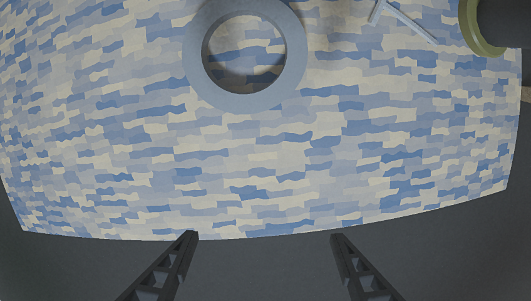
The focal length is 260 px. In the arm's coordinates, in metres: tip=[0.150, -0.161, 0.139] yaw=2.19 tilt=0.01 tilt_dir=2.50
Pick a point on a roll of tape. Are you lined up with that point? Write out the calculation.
Roll of tape: pixel (224, 94)
Going straight down, the gripper lands at: (264, 158)
Gap right in the picture ≈ -0.036 m
Gap up in the picture ≈ 0.068 m
Picture right, in the arm's axes = (cos(yaw), sin(yaw)) = (cos(2.19), sin(2.19)) = (-0.580, 0.814)
Picture up, in the arm's axes = (-sin(yaw), cos(yaw)) = (-0.814, -0.580)
Move = gap right × picture right + gap up × picture up = -0.036 × (-0.580, 0.814) + 0.068 × (-0.814, -0.580) = (-0.034, -0.069) m
Target = tip + move = (0.150, -0.161) + (-0.034, -0.069) = (0.116, -0.230) m
Length of the move = √((-0.034)² + (-0.069)²) = 0.077 m
Lined up (within 0.02 m)? 0.077 ≥ 0.02, so no
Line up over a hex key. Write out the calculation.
Hex key: pixel (402, 18)
Going straight down, the gripper lands at: (264, 158)
Gap right in the picture ≈ 0.138 m
Gap up in the picture ≈ 0.156 m
Picture right, in the arm's axes = (cos(yaw), sin(yaw)) = (cos(2.19), sin(2.19)) = (-0.580, 0.814)
Picture up, in the arm's axes = (-sin(yaw), cos(yaw)) = (-0.814, -0.580)
Move = gap right × picture right + gap up × picture up = 0.138 × (-0.580, 0.814) + 0.156 × (-0.814, -0.580) = (-0.207, 0.022) m
Target = tip + move = (0.150, -0.161) + (-0.207, 0.022) = (-0.057, -0.139) m
Length of the move = √((-0.207)² + 0.022²) = 0.208 m
Lined up before the move (within 0.02 m)? 0.208 ≥ 0.02, so no
